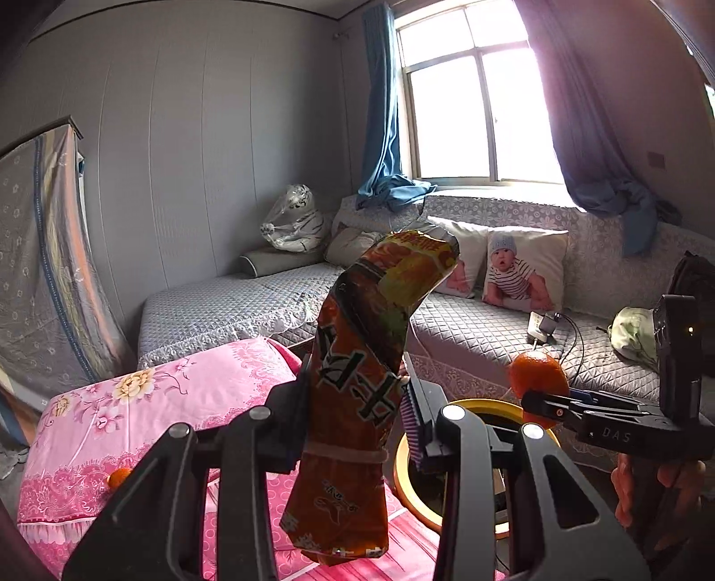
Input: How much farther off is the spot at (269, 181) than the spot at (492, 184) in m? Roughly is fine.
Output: The additional distance from the camera to the spot at (269, 181), beyond the spot at (492, 184), is 0.3 meters.
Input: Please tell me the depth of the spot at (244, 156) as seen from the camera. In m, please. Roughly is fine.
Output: The range from the camera to the spot at (244, 156) is 1.8 meters.
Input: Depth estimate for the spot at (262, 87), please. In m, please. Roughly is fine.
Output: The image puts the spot at (262, 87) at a depth of 1.7 meters.
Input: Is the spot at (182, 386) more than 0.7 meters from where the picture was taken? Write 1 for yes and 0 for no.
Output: 0
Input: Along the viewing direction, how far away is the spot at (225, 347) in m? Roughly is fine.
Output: The distance from the camera to the spot at (225, 347) is 0.6 meters.
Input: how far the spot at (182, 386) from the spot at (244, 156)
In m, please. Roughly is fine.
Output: The segment joining the spot at (182, 386) and the spot at (244, 156) has a length of 1.8 meters.
